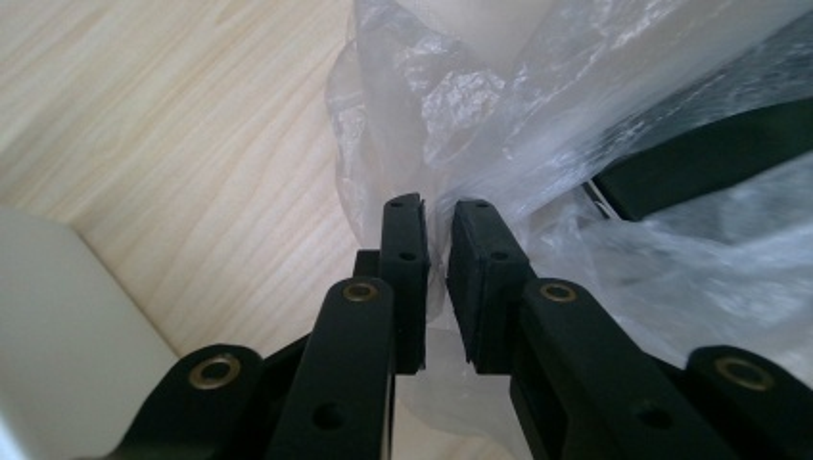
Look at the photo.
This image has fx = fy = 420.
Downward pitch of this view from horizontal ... 76°
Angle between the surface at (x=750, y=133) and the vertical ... 86°
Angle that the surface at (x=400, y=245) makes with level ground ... 50°
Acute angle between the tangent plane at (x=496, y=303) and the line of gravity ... 65°
